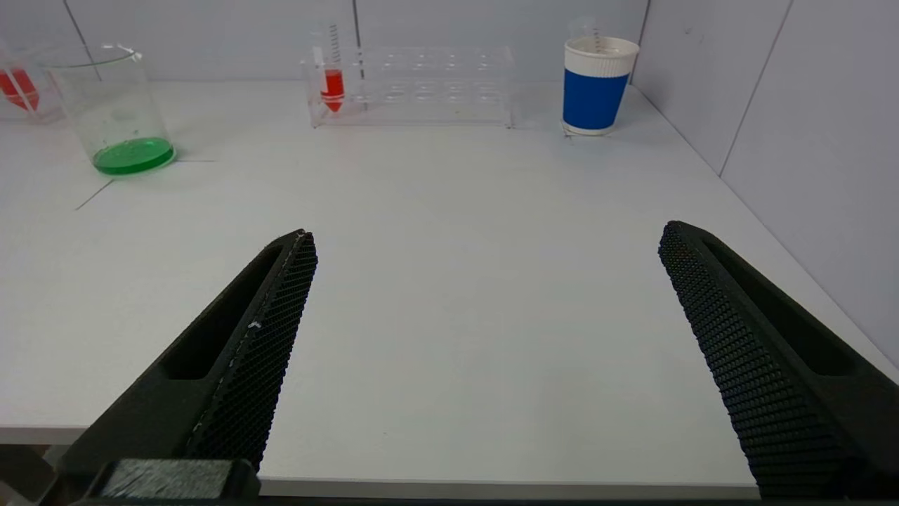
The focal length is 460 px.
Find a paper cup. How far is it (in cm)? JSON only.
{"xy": [600, 57], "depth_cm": 45.9}
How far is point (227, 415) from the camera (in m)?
0.076
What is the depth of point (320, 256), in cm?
34.4
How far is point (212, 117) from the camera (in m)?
0.566
